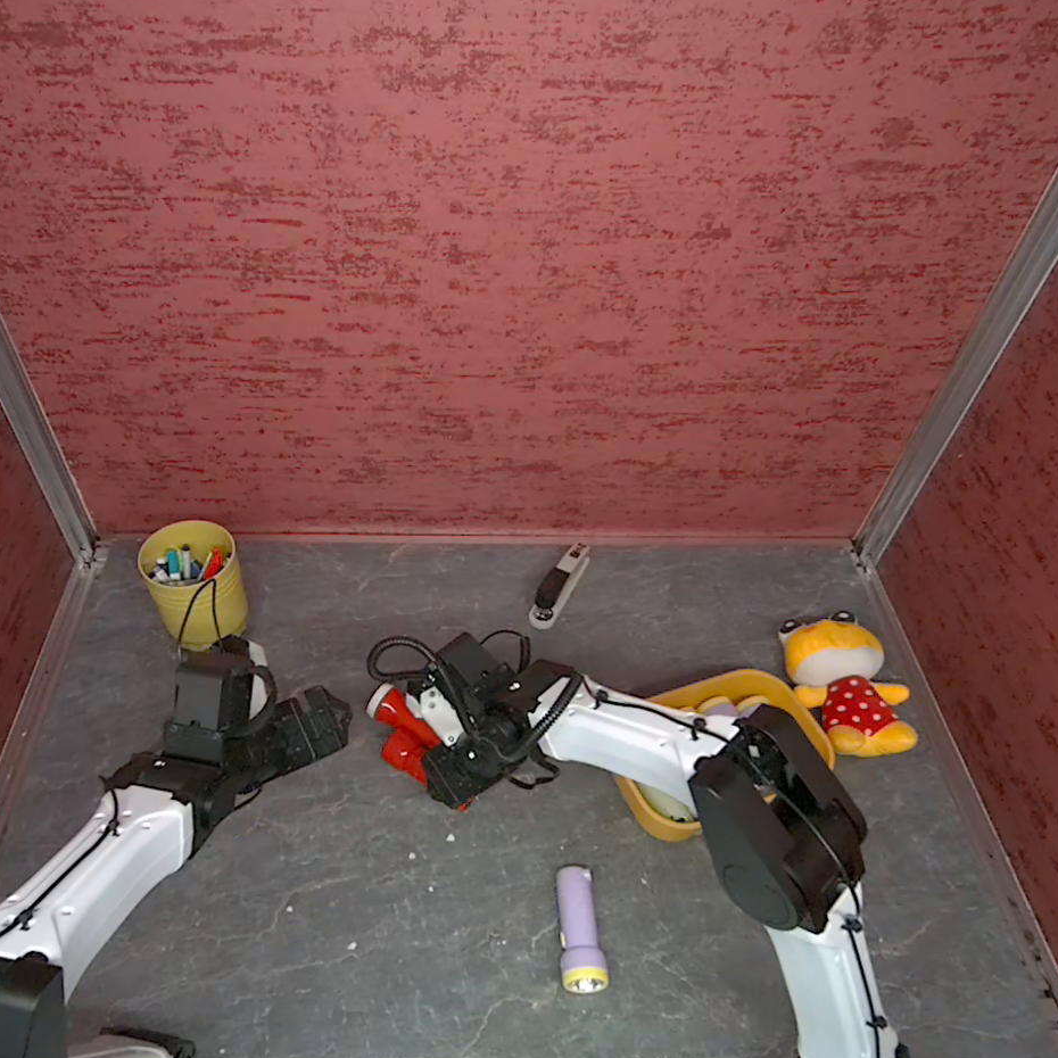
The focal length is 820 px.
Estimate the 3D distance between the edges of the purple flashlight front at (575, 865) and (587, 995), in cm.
12.7
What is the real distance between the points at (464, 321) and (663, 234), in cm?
23.8
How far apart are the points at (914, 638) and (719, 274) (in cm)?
60.4
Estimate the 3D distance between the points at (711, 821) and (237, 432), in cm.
82.1
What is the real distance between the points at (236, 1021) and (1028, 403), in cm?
110.5
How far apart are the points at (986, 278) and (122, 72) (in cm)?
96.0
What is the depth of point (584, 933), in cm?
84.3
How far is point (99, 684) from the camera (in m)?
1.070
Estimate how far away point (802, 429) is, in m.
1.112
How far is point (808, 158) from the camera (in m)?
0.843
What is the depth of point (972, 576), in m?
1.045
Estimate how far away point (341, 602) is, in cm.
116.2
